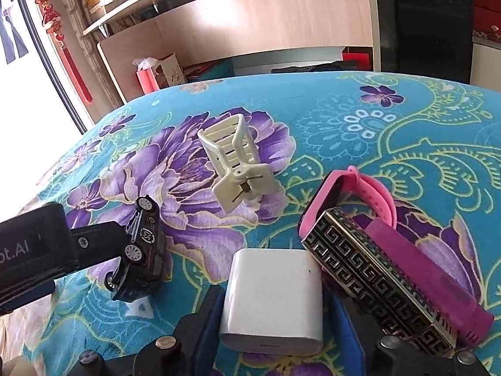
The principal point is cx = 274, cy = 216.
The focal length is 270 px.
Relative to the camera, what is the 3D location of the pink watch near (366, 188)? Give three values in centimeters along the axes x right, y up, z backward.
(5.2, 2.0, -14.4)
